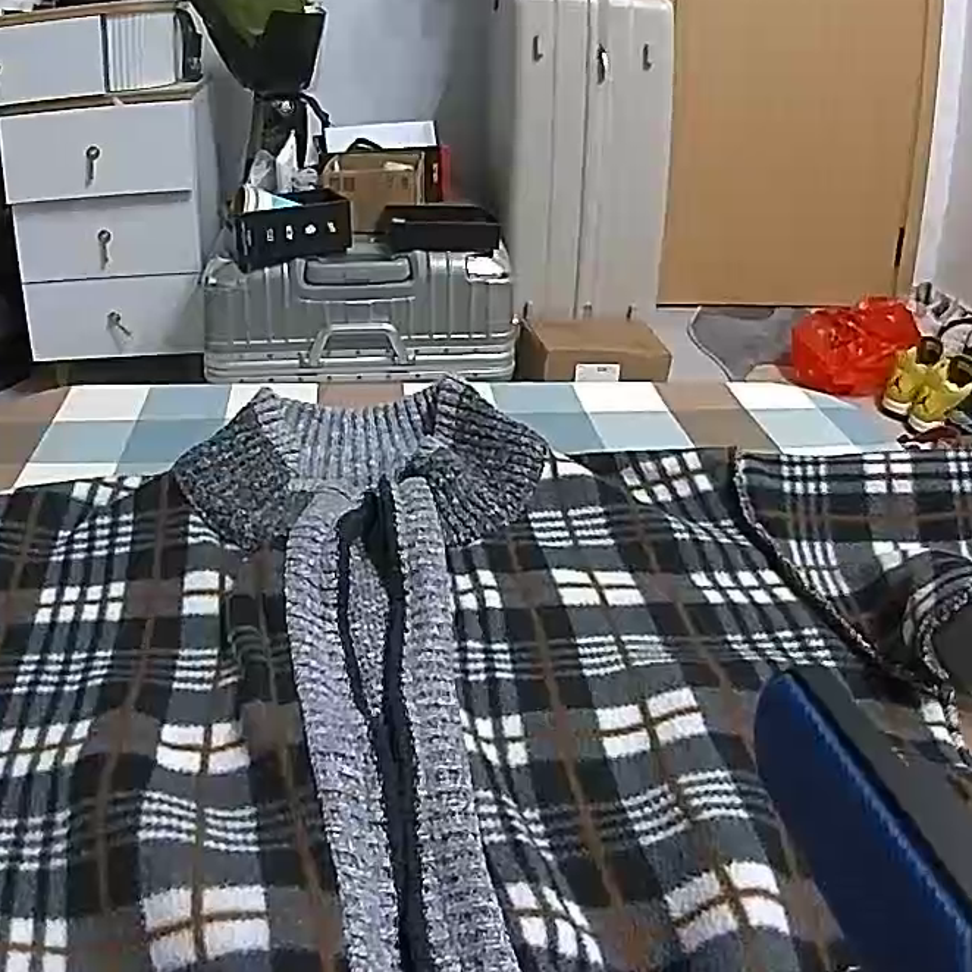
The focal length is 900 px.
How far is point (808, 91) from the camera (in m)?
1.750
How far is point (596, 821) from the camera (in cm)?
24.2
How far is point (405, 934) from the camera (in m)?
0.207
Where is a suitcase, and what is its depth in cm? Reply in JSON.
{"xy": [364, 313], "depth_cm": 107.3}
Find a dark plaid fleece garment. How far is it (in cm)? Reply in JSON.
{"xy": [372, 903], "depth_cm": 21.3}
